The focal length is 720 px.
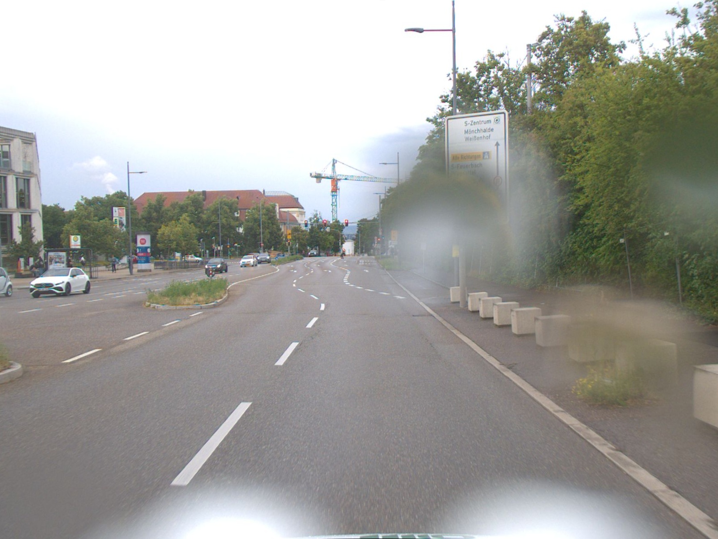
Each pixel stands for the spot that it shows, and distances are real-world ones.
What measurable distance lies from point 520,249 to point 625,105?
14286 mm

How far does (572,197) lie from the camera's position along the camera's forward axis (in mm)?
22116

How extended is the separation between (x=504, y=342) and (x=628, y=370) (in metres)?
4.71

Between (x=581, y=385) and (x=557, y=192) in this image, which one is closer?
(x=581, y=385)

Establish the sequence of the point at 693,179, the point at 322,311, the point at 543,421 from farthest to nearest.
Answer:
the point at 322,311 → the point at 693,179 → the point at 543,421

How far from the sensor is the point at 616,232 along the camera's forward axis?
1994 cm

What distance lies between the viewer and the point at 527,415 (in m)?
7.26

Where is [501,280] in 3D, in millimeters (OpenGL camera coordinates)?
(6715, -523, -33944)

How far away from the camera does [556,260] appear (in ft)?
84.9

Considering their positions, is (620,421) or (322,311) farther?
(322,311)

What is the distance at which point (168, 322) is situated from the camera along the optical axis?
688 inches

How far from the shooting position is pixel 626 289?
20017 millimetres

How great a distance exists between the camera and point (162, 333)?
15.1m

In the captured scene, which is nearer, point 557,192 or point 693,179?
point 693,179

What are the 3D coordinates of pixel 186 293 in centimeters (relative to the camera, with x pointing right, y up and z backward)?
(-636, -83, -2697)

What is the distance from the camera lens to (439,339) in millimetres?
14228

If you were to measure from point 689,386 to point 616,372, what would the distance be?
2.95 feet

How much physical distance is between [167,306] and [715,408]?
18974 millimetres

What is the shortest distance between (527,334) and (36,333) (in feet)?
33.7

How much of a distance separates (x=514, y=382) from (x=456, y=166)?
13457 mm

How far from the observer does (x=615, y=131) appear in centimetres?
1779

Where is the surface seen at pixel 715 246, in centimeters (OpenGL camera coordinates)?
(823, 51, -1650)

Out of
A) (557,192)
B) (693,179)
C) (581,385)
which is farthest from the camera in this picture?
(557,192)
